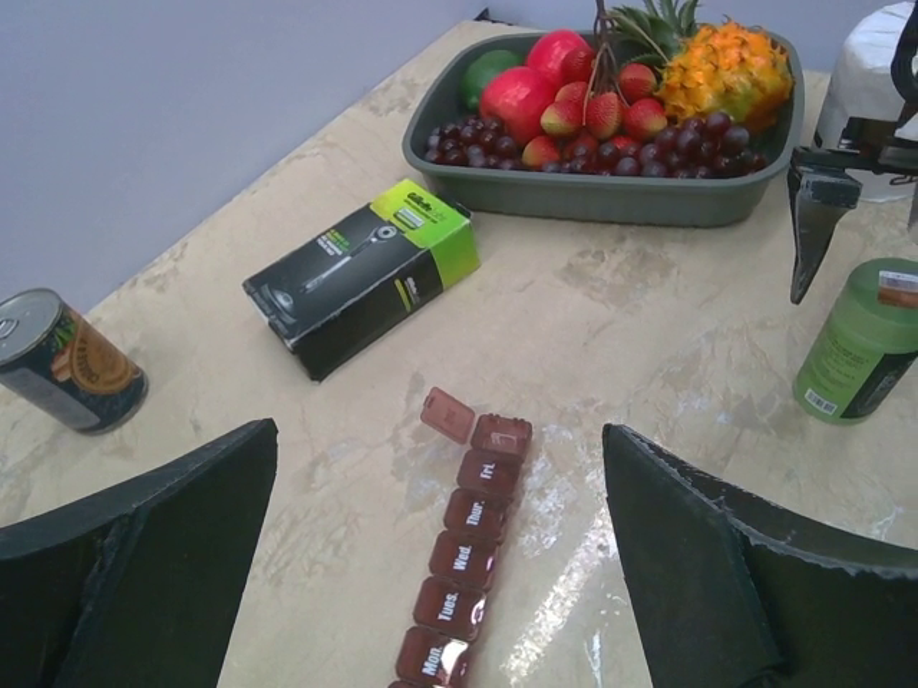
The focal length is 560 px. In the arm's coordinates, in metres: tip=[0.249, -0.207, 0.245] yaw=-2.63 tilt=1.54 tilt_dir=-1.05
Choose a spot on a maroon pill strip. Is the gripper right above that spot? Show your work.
Maroon pill strip: at (451, 605)
Spot straight below the gripper: (538, 638)
Gap right in the picture ~ -0.045 m
Gap up in the picture ~ 0.015 m
Picture right, in the arm's axes = (cos(yaw), sin(yaw)) = (cos(-2.63), sin(-2.63)) = (-0.872, -0.490)
Picture up, in the arm's axes = (-sin(yaw), cos(yaw)) = (0.490, -0.872)
Move = gap right * picture right + gap up * picture up = -0.045 * (-0.872, -0.490) + 0.015 * (0.490, -0.872) = (0.047, 0.009) m
New position = tip + move = (0.249, -0.207) + (0.047, 0.009) = (0.296, -0.198) m
Distance to move = sqrt(0.047**2 + 0.009**2) = 0.048 m
Lined up (within 0.02 m)? 0.048 >= 0.02, so no
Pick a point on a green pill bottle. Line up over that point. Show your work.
Green pill bottle: at (865, 347)
Spot straight below the gripper: (538, 638)
Gap right in the picture ~ 0.202 m
Gap up in the picture ~ 0.118 m
Picture right, in the arm's axes = (cos(yaw), sin(yaw)) = (cos(-2.63), sin(-2.63)) = (-0.872, -0.490)
Picture up, in the arm's axes = (-sin(yaw), cos(yaw)) = (0.490, -0.872)
Move = gap right * picture right + gap up * picture up = 0.202 * (-0.872, -0.490) + 0.118 * (0.490, -0.872) = (-0.118, -0.202) m
New position = tip + move = (0.249, -0.207) + (-0.118, -0.202) = (0.131, -0.409) m
Distance to move = sqrt((-0.118)**2 + (-0.202)**2) = 0.234 m
Lined up to begin with (within 0.02 m)? 0.234 >= 0.02, so no
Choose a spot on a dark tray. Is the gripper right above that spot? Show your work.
Dark tray: at (537, 194)
Spot straight below the gripper: (538, 638)
Gap right in the picture ~ 0.036 m
Gap up in the picture ~ 0.348 m
Picture right, in the arm's axes = (cos(yaw), sin(yaw)) = (cos(-2.63), sin(-2.63)) = (-0.872, -0.490)
Picture up, in the arm's axes = (-sin(yaw), cos(yaw)) = (0.490, -0.872)
Move = gap right * picture right + gap up * picture up = 0.036 * (-0.872, -0.490) + 0.348 * (0.490, -0.872) = (0.139, -0.321) m
New position = tip + move = (0.249, -0.207) + (0.139, -0.321) = (0.388, -0.528) m
Distance to move = sqrt(0.139**2 + (-0.321)**2) = 0.350 m
Lined up (within 0.02 m)? 0.350 >= 0.02, so no
